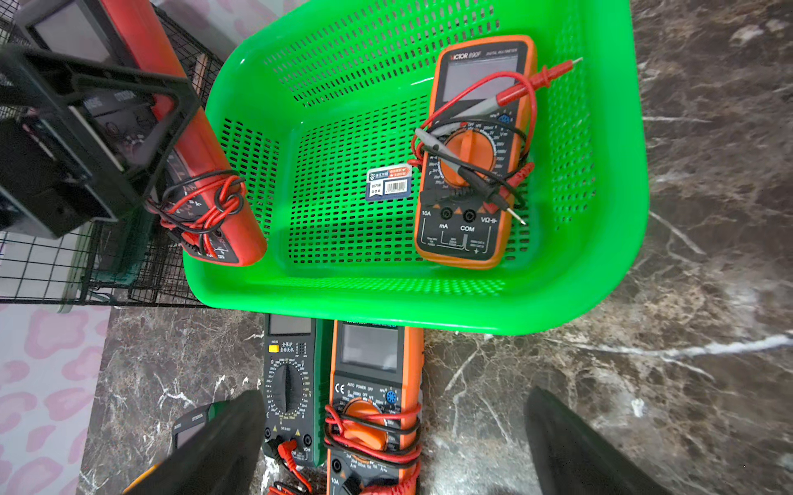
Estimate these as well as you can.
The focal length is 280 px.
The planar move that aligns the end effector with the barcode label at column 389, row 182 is 0.006 m to the left and 0.014 m up.
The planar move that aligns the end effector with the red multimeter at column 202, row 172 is 0.127 m to the left and 0.048 m up.
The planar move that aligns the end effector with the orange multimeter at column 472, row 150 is 0.060 m to the right and 0.055 m up.
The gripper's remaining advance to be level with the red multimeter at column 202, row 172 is 0.121 m.
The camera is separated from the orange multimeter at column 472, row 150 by 0.218 m.
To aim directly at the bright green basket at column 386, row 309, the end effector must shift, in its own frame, down.
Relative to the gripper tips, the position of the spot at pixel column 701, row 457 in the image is lower.
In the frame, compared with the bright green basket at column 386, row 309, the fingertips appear lower.
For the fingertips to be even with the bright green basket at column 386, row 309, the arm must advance 0.079 m.
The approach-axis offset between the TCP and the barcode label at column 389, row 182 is 0.234 m.
